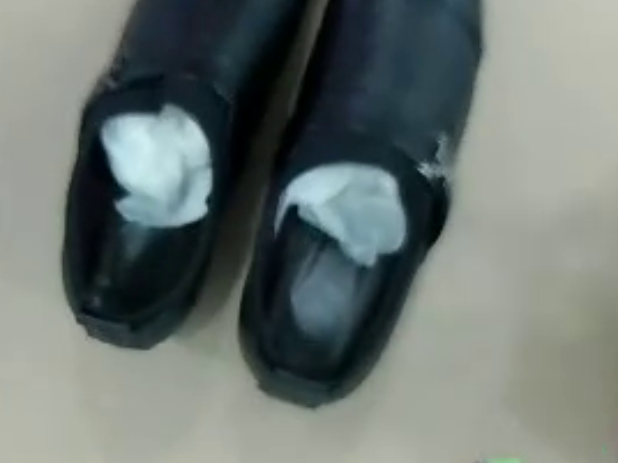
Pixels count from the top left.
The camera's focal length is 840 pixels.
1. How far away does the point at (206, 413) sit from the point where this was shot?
446 mm
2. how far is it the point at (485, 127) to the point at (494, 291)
88 mm
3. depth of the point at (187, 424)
446 mm
